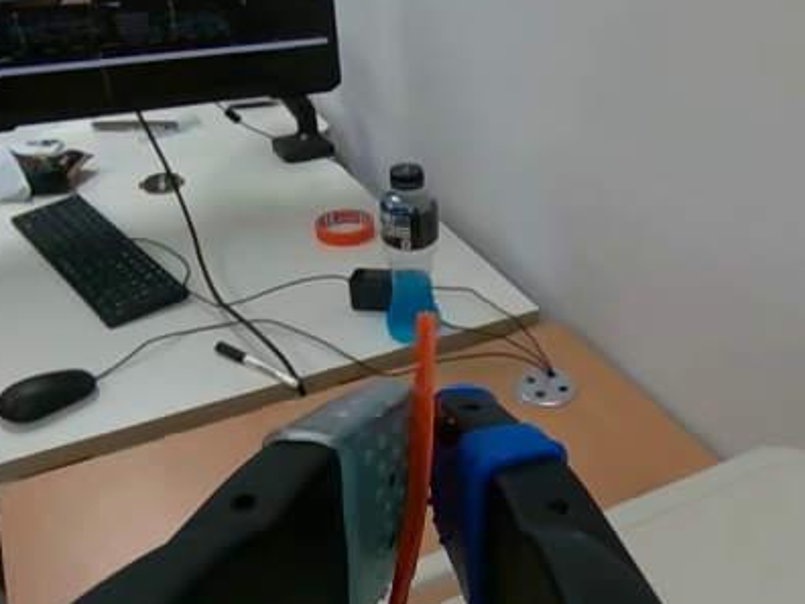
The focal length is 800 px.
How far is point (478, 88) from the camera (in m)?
1.081
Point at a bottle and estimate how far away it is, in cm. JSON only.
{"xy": [411, 212], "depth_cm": 91.2}
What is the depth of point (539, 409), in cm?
93.8
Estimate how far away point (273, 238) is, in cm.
123.2
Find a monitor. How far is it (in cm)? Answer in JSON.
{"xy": [13, 19], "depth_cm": 105.0}
